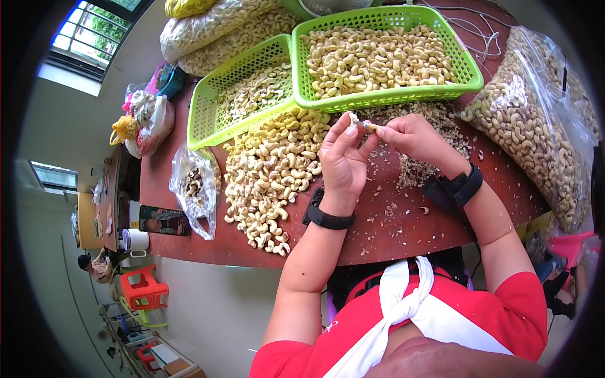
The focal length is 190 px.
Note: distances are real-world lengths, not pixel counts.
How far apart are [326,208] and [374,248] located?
12.5 cm

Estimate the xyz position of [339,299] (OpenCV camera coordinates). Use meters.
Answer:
(0.065, 0.262, 0.409)

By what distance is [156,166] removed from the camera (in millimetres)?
607

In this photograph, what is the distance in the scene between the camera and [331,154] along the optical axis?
0.25 meters

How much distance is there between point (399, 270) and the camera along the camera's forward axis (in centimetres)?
28.1

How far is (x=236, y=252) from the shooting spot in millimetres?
416

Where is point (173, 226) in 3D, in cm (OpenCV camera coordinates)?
(-39.1, 10.2, 43.9)

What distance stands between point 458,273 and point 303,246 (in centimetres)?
36.7

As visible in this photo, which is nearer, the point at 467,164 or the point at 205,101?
the point at 467,164

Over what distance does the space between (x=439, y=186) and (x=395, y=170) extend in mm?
92

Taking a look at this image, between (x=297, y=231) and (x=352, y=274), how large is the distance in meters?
0.17

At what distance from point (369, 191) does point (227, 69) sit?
482mm

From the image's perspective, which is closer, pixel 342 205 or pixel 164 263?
pixel 342 205

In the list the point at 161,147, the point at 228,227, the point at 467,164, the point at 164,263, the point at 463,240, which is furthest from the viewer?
the point at 164,263

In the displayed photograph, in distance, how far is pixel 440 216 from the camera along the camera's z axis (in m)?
0.29

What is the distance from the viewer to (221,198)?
17.72 inches

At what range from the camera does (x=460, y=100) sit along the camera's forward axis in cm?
28.0

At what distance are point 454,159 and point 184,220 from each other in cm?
62.1

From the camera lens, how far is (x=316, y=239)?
0.29m

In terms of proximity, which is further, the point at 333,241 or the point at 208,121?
the point at 208,121

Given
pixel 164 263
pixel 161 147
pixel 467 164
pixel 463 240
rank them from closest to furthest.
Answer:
pixel 467 164 → pixel 463 240 → pixel 161 147 → pixel 164 263

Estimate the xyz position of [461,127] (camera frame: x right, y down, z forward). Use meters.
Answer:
(0.290, -0.121, 0.278)

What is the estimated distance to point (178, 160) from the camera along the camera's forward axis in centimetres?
39.6
